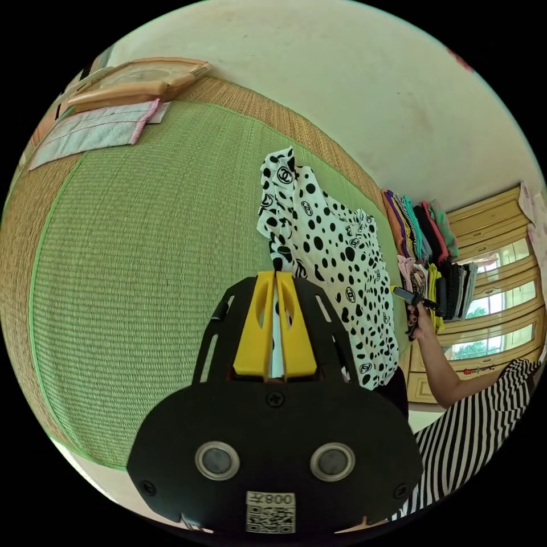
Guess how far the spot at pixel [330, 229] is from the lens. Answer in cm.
38.7 cm.
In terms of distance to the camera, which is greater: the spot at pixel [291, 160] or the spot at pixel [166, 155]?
The spot at pixel [291, 160].
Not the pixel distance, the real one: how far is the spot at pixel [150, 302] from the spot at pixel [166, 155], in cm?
25.2 cm.
